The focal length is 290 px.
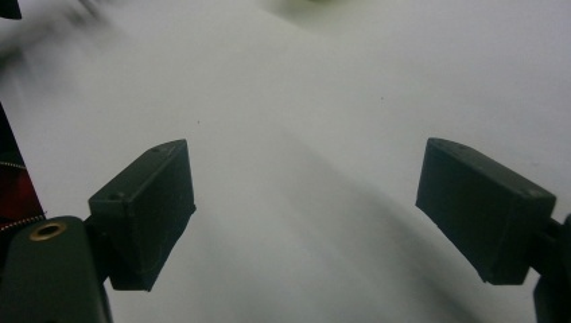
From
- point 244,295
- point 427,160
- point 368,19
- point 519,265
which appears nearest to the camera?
point 519,265

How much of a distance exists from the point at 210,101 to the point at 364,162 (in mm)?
109

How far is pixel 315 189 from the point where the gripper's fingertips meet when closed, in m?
0.028

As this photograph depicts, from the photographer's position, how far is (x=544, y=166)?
0.116 meters

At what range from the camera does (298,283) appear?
4.80 inches

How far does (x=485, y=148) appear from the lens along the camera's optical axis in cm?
12.6

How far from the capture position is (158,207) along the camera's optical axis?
0.076m

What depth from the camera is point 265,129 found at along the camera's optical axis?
165 mm

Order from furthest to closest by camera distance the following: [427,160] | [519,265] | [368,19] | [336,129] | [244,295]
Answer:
[368,19] → [336,129] → [244,295] → [427,160] → [519,265]

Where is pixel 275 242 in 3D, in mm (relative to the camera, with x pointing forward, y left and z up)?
(133, 4, -37)

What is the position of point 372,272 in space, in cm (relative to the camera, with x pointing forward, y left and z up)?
(11.5, -3.5, -4.4)

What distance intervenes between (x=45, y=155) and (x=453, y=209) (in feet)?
0.897

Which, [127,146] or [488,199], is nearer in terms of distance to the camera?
[488,199]

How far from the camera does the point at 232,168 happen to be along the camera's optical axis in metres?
0.160

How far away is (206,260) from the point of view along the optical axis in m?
0.140

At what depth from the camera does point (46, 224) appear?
0.065 m

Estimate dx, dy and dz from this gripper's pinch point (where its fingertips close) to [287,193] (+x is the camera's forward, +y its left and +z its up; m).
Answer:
(0.031, 0.007, -0.007)

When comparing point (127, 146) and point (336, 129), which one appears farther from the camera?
point (127, 146)

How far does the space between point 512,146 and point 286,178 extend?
10.0 cm

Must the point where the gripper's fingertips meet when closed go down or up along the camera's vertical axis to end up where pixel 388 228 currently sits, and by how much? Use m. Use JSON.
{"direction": "down", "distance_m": 0.019}

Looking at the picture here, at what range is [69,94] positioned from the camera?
25.4 cm

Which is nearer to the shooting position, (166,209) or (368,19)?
(166,209)

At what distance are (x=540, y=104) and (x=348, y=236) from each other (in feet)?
0.338

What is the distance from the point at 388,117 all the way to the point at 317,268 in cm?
8.0

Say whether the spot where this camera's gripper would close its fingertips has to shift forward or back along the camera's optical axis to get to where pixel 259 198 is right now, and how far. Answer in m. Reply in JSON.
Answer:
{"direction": "forward", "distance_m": 0.034}

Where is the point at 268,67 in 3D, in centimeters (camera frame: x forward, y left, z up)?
(18.9, 1.0, 6.1)

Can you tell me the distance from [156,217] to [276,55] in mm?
146
